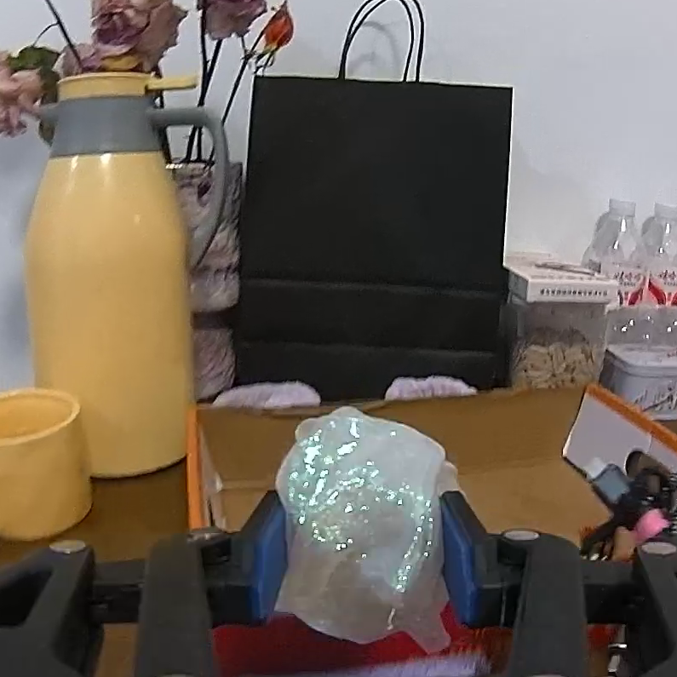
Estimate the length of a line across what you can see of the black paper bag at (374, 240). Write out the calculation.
Physical size ≈ 25.5 cm
Endpoints: (239, 238), (503, 242)
Size in the image = sqrt((503 - 239)^2 + (242 - 238)^2) = 264 px
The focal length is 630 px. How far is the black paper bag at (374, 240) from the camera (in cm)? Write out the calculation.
Distance = focal length * physical size / size in the image = 630 * 25.5 / 264 = 60.9 cm
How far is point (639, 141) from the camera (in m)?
0.680
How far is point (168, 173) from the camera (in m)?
0.472
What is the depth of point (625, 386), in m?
0.627
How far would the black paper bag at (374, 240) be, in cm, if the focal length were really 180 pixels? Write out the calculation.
Distance = focal length * physical size / size in the image = 180 * 25.5 / 264 = 17.4 cm
